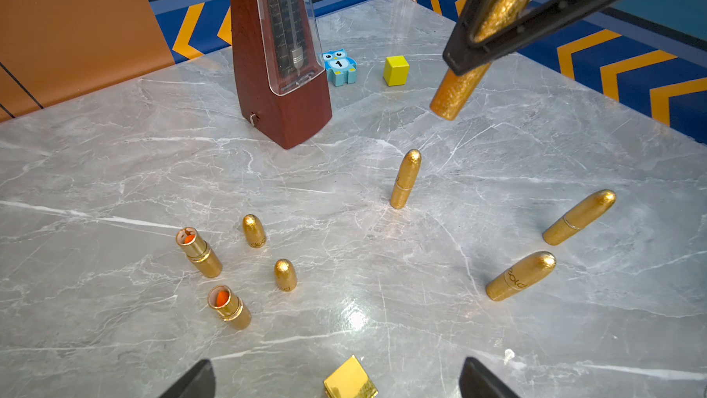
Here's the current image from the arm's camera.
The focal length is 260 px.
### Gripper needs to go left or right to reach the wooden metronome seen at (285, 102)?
The answer is left.

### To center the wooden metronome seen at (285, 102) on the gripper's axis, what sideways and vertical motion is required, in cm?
Move 6 cm left and 7 cm up.

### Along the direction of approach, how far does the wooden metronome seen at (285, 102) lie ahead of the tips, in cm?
Something like 27 cm.

